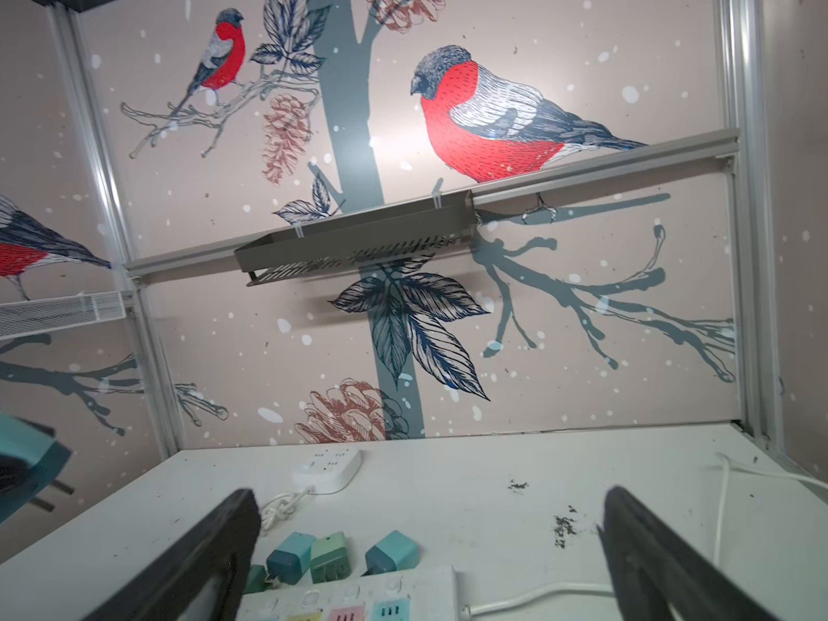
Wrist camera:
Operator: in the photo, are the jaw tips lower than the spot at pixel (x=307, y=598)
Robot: no
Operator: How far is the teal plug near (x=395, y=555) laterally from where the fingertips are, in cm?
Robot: 3.6 centimeters to the left
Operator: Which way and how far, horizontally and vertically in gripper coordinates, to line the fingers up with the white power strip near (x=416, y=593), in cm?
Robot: 1.1 centimeters to the left; 29.1 centimeters down
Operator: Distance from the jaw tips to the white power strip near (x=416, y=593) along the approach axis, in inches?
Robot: 4.7 inches
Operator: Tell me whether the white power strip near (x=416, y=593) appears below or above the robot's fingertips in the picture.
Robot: below
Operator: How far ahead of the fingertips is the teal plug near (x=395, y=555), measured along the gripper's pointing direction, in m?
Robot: 0.167 meters
